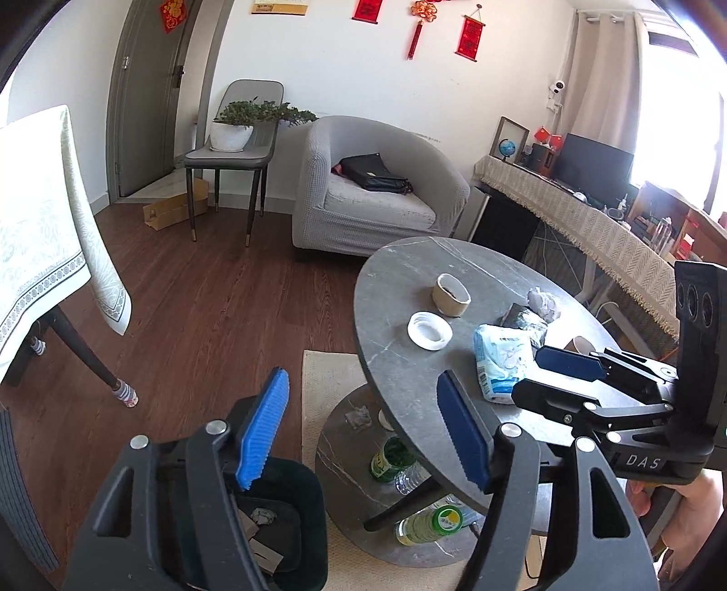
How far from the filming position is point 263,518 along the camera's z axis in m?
0.420

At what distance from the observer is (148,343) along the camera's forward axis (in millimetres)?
703

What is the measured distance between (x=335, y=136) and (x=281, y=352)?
3.422 ft

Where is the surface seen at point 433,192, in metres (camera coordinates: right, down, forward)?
(0.331, -0.495, 1.172)

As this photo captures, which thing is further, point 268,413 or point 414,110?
point 414,110

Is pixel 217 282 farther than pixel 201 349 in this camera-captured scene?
Yes

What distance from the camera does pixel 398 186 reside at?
122.5 cm

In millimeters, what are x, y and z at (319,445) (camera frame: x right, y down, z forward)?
(-84, 293, 509)

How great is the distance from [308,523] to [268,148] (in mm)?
1478

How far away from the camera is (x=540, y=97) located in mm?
1210

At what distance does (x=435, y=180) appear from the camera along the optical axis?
115.6 cm

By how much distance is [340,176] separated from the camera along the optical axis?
1.264 m

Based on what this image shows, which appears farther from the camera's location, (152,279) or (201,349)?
(152,279)

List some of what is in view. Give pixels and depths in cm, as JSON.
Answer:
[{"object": "small grey wad", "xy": [264, 516], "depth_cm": 42.3}]

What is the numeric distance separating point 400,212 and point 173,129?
236.1 centimetres

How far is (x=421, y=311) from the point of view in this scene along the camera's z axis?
0.280 metres

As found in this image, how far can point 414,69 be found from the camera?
3.814ft

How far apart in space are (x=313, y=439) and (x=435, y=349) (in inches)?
21.24
